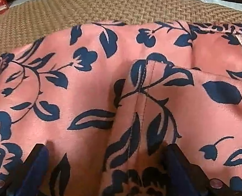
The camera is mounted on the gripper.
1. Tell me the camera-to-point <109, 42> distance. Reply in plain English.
It's 6.7 inches away.
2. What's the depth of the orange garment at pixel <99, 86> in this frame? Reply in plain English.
Looks like 5.8 inches.
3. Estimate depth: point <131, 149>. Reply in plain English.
Approximately 4.6 inches.
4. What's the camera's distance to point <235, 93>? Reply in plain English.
Approximately 5.6 inches.
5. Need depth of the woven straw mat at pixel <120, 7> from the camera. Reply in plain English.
That's 9.4 inches.
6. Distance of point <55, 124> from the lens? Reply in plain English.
The depth is 5.1 inches.
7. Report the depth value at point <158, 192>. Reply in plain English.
About 4.2 inches.
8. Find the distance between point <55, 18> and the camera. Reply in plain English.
It's about 9.7 inches away.
